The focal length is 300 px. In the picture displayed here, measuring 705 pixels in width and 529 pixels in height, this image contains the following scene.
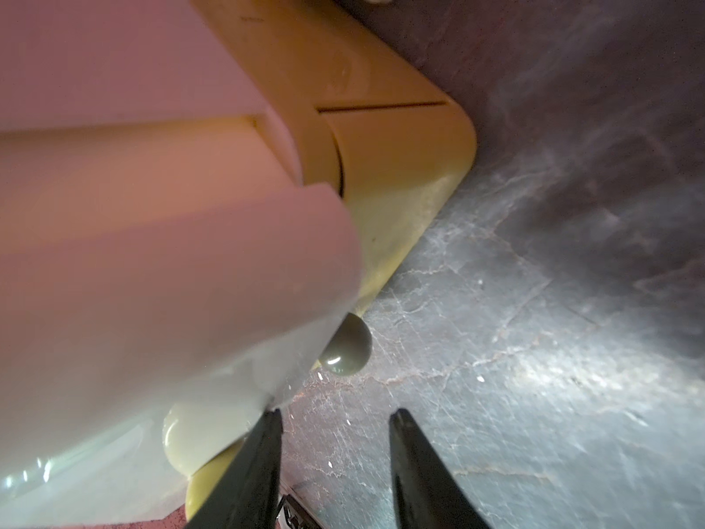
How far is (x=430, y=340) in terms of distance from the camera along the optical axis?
157 millimetres

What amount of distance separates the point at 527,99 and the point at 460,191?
35mm

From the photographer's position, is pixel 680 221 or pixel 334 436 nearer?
pixel 680 221

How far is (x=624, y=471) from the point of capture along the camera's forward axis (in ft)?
0.36

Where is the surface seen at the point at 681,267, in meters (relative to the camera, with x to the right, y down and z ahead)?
(0.084, 0.001, 0.083)

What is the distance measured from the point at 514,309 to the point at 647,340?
35 millimetres

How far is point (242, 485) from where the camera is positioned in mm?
65

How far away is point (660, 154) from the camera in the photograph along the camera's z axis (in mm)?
79

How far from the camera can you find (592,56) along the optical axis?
0.268ft

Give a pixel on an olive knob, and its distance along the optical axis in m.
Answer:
(346,349), 0.139 m

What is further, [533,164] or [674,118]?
[533,164]

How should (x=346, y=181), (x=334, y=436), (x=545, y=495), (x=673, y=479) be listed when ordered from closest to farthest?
(x=346, y=181)
(x=673, y=479)
(x=545, y=495)
(x=334, y=436)

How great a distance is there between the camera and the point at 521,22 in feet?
0.29

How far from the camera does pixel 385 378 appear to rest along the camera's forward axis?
198 mm

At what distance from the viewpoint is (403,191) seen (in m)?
0.09

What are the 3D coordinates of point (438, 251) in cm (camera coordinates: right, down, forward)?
(3.8, -0.5, 13.7)

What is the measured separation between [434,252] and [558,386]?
0.213 feet

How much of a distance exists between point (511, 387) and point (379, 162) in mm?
109
